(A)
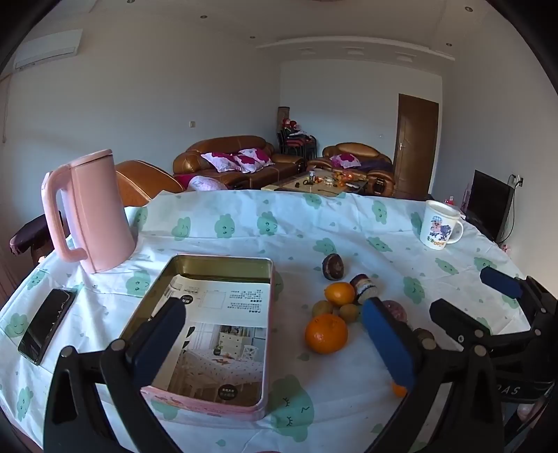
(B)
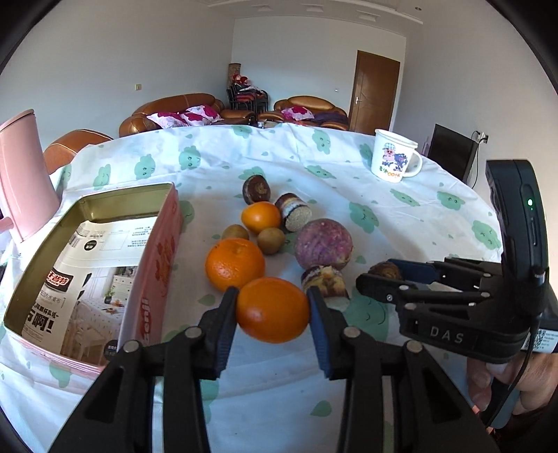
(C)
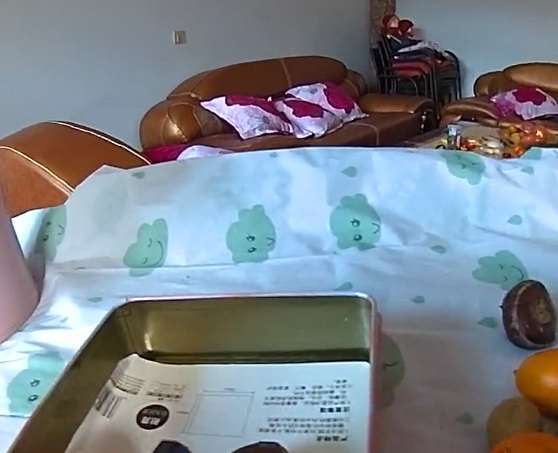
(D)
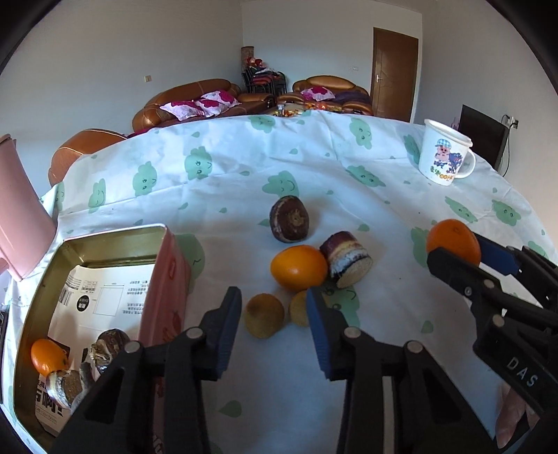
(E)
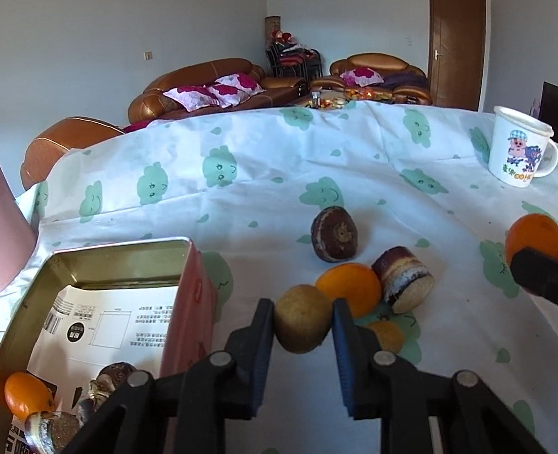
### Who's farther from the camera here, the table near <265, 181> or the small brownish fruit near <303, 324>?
The table.

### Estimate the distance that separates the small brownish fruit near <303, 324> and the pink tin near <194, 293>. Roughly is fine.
71 mm.

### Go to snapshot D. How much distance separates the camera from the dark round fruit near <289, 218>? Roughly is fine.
183 mm.

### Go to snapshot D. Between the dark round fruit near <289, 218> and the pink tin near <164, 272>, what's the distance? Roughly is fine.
110 mm.

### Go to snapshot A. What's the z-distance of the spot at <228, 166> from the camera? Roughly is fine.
2379 mm.

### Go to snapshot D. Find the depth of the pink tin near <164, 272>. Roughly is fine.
123 mm.

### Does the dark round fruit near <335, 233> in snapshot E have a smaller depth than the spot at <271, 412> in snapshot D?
Nope.

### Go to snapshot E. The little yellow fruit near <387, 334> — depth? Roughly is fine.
130 mm.

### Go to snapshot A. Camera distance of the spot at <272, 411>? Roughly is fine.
147 mm.

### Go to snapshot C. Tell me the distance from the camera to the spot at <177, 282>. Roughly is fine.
371 mm.

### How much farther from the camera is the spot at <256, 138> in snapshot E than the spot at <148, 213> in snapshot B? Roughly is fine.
107 mm.

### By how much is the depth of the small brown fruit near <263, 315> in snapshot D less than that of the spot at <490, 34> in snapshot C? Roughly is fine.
3710 mm.

